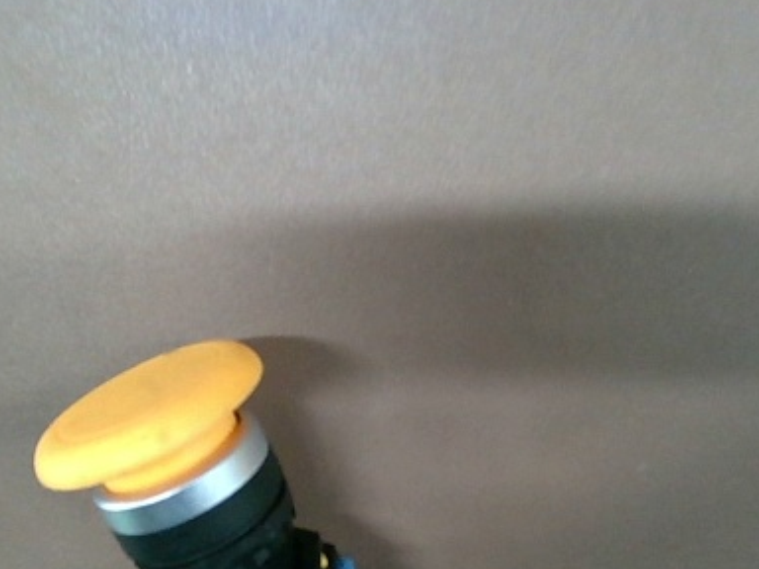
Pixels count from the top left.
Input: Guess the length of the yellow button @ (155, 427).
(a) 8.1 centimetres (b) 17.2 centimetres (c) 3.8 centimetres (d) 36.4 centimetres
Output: (c) 3.8 centimetres
